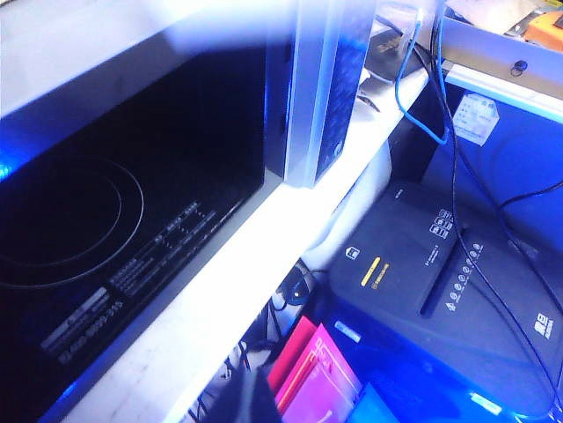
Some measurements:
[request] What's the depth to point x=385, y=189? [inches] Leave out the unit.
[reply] 33.3
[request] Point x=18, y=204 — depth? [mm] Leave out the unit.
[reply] 392
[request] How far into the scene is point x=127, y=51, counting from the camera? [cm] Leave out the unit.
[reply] 19.7
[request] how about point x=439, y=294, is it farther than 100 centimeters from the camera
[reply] No
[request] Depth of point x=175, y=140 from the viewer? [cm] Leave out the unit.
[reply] 46.6
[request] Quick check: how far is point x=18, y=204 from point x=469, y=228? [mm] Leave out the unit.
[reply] 738
